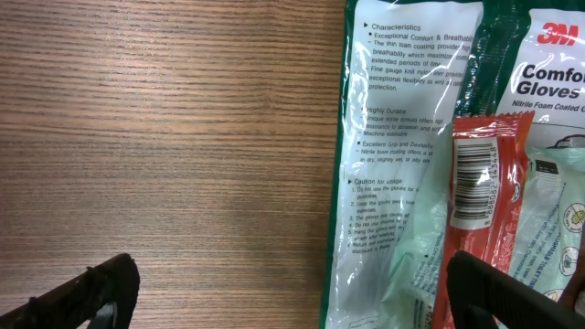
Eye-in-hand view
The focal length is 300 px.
Q1. How far are the pincers' tips from the red packet located at (489,201) in inches?
A1. The red packet located at (489,201) is located 2.9 inches from the end effector's fingertips.

Q2. How far are the pincers' tips from the green glove pack located at (402,137) in inches?
A2. The green glove pack located at (402,137) is located 3.1 inches from the end effector's fingertips.

